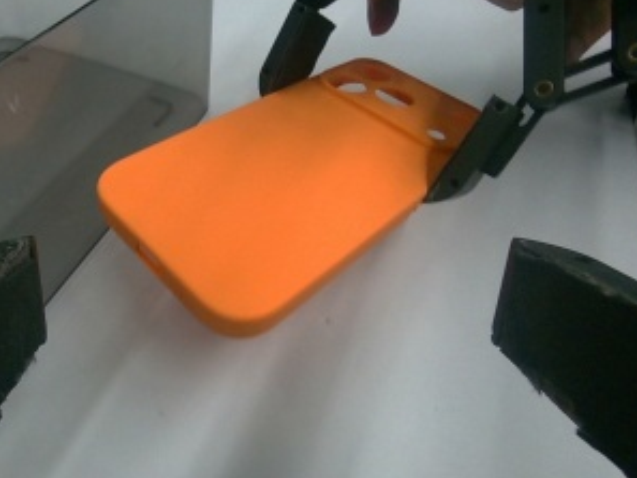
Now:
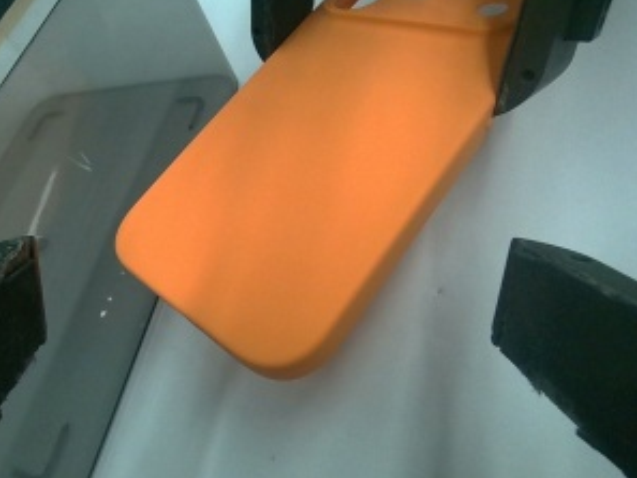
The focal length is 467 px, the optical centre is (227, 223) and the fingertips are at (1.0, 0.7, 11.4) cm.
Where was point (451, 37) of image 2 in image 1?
[406, 139]
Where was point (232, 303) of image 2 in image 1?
[207, 261]
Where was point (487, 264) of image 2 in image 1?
[366, 313]
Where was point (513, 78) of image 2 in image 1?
[445, 181]
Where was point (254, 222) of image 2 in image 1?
[234, 207]
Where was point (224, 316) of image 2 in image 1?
[197, 268]
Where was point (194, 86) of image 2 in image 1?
[167, 92]
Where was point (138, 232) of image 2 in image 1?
[127, 178]
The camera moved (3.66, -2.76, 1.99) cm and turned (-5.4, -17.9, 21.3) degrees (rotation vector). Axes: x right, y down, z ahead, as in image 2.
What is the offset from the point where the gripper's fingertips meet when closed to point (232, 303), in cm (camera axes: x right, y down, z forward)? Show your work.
In image 1: (207, 261)
Lens distortion: small
With the camera's turn undone = (207, 261) rotated by (5.4, 17.9, -21.3) degrees = (360, 195)
Disparity in x = 360 - 232 = 128 px
Pixels from centre = 360 - 227 = 133 px
Depth = (focal length * move right - pixels from centre * move ahead) / disparity = (467 * 3.66 - 133 * 1.99) / 128 = (1709.22 - 264.67) / 128 = 1444.55 / 128 = 11.3 cm
Right of the camera = (x - centre x) * depth / focal length = (232 - 227) * 11.3 / 467 = 0.1 cm
Down from the camera = (y - centre y) * depth / focal length = (303 - 223) * 11.3 / 467 = 1.9 cm
Offset = (right, down, depth) - fingertips = (0.1, 1.9, 11.3) - (1.0, 0.7, 11.4) = (-0.9, 1.2, -0.1) cm
If I closed now, would that point be between the fingertips? maybe
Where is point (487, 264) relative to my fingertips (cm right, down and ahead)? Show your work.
In image 1: (366, 313)
Lens distortion: small
With the camera's turn undone = (366, 313) rotated by (5.4, 17.9, -21.3) degrees = (562, 185)
Disparity in y = 185 - 264 = -79 px
Pixels from centre = 185 - 223 = -38 px
Depth = (focal length * move down - pixels from centre * move ahead) / disparity = (467 * (-2.76) - (-38) * 1.99) / (-79) = (-1288.92 - (-75.62)) / (-79) = -1213.3 / (-79) = 15.4 cm
Right of the camera = (x - centre x) * depth / focal length = (487 - 227) * 15.4 / 467 = 8.6 cm
Down from the camera = (y - centre y) * depth / focal length = (264 - 223) * 15.4 / 467 = 1.4 cm
Offset = (right, down, depth) - fingertips = (8.6, 1.4, 15.4) - (1.0, 0.7, 11.4) = (7.6, 0.7, 4.0) cm
If I closed now, would that point be between the fingertips? no
